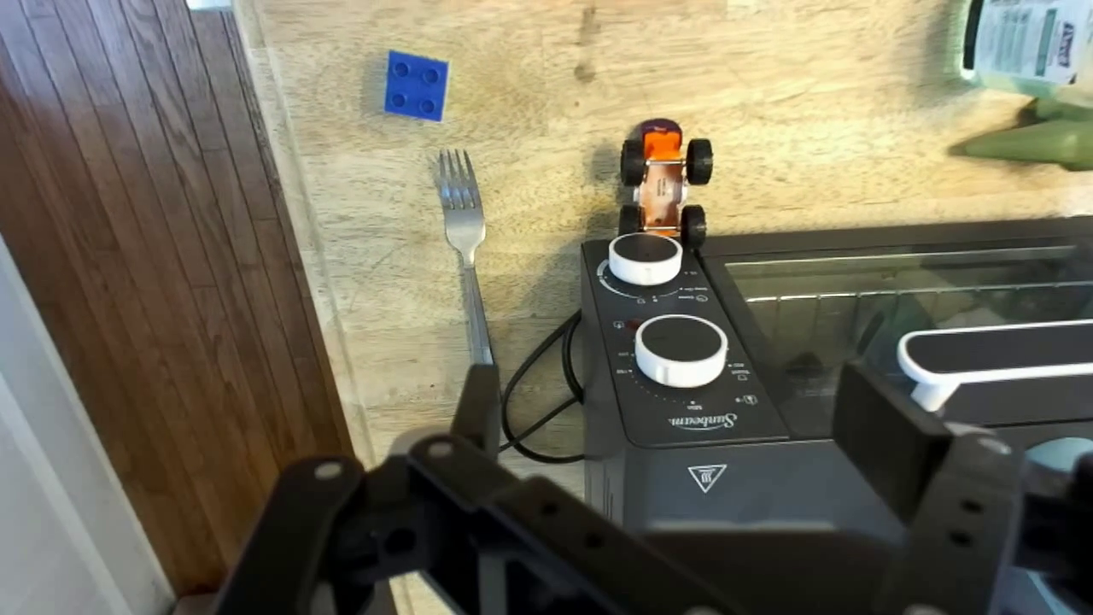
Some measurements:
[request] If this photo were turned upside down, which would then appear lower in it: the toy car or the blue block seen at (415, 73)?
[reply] the blue block
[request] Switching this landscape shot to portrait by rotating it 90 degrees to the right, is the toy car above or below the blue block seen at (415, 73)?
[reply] below
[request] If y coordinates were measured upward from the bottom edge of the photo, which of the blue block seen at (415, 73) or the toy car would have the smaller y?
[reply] the toy car
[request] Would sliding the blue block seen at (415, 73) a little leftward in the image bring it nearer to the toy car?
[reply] no
